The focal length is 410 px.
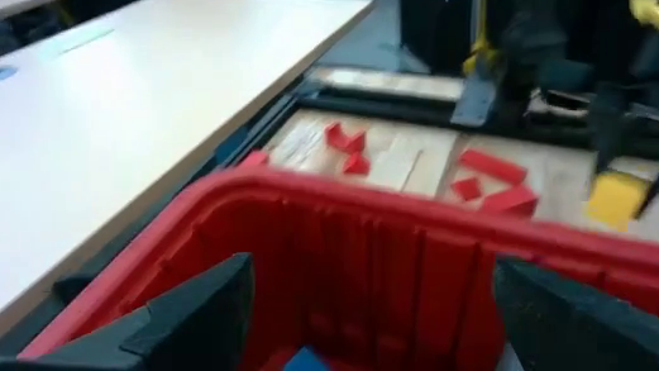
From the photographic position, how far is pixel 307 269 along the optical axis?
312 millimetres

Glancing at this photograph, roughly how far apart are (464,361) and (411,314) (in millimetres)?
59

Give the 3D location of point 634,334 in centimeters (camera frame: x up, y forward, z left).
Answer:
(-2.3, 6.2, -4.8)

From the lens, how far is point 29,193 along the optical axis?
56.5cm

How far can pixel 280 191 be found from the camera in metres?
0.279

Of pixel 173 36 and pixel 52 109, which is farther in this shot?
pixel 173 36

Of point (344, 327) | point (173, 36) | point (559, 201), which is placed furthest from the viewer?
point (173, 36)

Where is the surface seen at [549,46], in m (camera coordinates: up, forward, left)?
(0.181, 0.530, -0.286)

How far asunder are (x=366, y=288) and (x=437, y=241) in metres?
0.077

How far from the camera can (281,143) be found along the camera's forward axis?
690 mm

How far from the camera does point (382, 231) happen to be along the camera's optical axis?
257 millimetres

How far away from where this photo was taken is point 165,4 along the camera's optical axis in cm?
124.1

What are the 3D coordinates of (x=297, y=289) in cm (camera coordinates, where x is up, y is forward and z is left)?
(-8.5, 33.4, 2.6)

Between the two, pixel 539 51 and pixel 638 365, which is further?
pixel 539 51

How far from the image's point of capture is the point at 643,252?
207 millimetres

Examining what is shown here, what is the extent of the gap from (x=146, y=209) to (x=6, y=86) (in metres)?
0.565

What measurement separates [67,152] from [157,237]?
0.501 m

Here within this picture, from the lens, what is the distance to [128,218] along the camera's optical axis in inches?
21.02

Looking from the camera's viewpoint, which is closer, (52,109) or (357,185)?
(357,185)

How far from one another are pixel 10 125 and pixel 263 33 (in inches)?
21.33

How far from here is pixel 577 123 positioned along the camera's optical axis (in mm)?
633

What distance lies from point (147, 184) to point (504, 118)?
21.21 inches

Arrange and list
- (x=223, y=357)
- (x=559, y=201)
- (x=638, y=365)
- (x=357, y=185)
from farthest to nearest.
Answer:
(x=559, y=201) > (x=357, y=185) > (x=223, y=357) > (x=638, y=365)
